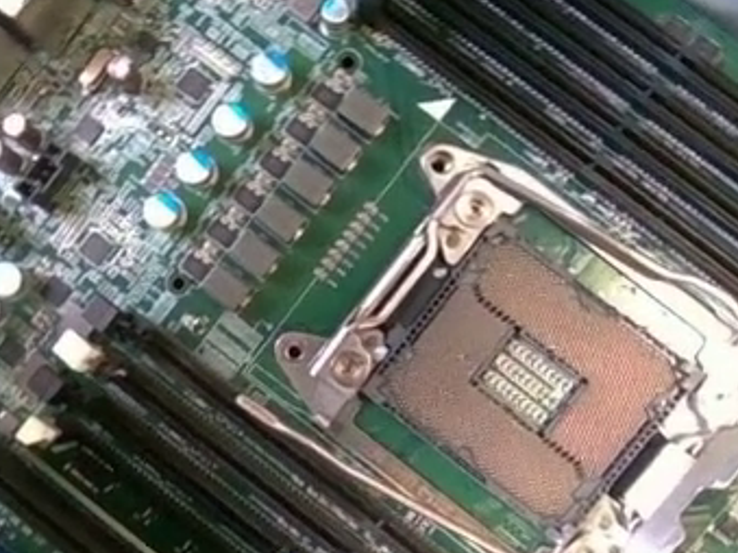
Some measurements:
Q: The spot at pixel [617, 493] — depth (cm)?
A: approximately 20.2 centimetres
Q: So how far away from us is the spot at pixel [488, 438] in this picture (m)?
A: approximately 0.202 metres
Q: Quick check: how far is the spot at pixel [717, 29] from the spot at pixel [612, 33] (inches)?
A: approximately 0.9 inches
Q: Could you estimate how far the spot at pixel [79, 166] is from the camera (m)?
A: approximately 0.205 metres
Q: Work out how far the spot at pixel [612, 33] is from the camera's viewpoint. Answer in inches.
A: approximately 8.3 inches
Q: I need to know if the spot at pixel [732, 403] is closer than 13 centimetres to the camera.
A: nope
